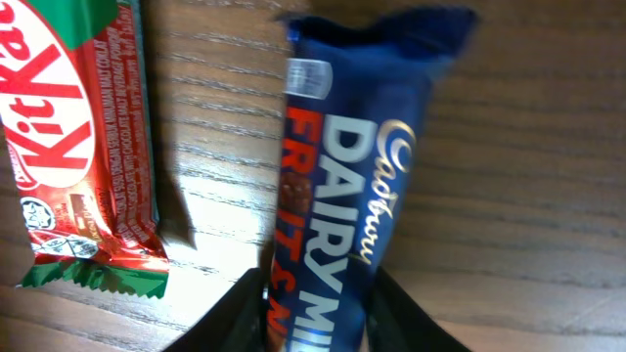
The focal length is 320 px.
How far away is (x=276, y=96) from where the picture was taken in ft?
0.273

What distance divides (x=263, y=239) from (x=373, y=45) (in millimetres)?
62

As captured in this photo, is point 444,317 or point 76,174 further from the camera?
point 444,317

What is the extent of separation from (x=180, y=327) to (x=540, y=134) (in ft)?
0.409

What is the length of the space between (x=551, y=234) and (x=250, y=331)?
0.085m

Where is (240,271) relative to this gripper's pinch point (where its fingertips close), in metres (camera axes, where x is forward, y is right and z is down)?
(0.005, -0.022, -0.004)

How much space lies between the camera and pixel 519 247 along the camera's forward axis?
0.296 ft

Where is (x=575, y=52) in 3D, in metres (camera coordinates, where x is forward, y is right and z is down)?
(0.074, 0.063, -0.029)

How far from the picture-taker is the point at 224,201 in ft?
0.306

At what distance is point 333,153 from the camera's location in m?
0.065

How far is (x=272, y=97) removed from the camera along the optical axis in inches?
3.27

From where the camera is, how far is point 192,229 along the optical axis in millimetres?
97

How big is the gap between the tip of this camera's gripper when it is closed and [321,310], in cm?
2.1

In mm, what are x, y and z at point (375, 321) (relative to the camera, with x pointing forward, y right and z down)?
(78, 16, 36)

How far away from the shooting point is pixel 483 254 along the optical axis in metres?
0.092

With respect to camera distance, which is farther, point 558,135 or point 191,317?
point 191,317

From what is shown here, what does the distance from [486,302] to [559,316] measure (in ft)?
0.074

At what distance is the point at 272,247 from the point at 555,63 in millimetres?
88

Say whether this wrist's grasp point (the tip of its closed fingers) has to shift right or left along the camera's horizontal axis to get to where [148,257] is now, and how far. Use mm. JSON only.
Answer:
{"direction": "left", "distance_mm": 45}

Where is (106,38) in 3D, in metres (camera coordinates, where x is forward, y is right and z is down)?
(0.069, -0.045, -0.030)

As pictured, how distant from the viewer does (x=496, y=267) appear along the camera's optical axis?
0.303 feet

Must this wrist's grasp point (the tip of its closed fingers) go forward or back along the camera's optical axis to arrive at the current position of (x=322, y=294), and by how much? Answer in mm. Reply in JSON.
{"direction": "back", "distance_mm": 22}

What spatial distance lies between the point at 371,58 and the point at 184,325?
0.104 meters

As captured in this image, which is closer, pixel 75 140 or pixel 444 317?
pixel 75 140

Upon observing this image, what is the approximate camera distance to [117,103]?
7.4 centimetres
